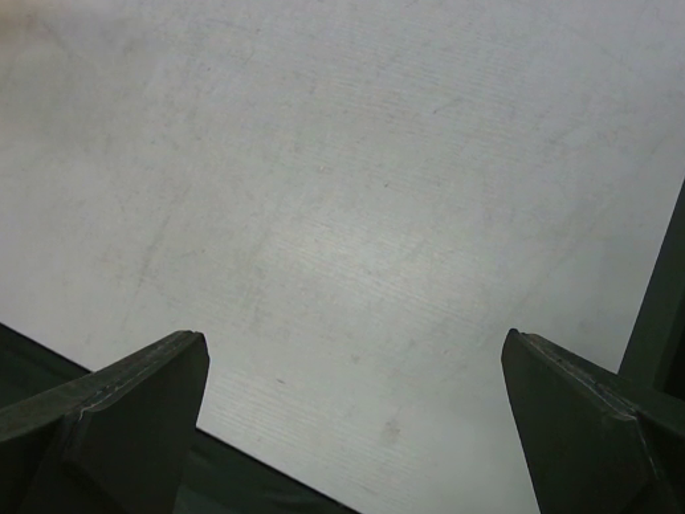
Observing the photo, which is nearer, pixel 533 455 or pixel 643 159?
pixel 533 455

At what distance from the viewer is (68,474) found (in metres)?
0.081

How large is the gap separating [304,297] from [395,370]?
86 millimetres

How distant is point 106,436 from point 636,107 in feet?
1.298

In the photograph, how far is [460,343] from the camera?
0.356 metres

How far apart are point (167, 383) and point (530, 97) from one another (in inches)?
13.85

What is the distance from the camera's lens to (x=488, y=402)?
0.343 meters

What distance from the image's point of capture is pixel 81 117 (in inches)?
18.61

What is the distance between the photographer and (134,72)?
0.471m

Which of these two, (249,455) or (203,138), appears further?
(203,138)

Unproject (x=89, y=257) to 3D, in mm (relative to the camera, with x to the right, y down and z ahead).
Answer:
(-210, 1, 437)

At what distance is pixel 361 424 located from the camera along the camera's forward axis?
0.358 metres

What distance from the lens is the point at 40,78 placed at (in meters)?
0.494

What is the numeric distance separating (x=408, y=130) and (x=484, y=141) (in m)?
0.057

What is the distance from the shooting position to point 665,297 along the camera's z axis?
0.291 m

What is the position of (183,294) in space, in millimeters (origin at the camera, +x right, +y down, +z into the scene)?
(-124, 30, 410)

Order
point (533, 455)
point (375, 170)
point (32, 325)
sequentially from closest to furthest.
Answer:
point (533, 455)
point (375, 170)
point (32, 325)

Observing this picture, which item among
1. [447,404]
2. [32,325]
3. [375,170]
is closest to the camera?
[447,404]

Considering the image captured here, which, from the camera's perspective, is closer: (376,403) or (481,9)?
(376,403)

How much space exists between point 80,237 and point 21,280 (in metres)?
0.063

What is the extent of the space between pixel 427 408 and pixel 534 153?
197 mm

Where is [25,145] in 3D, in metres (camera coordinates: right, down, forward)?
(-0.288, -0.102, 0.480)

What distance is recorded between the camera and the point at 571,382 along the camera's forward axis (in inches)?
3.99
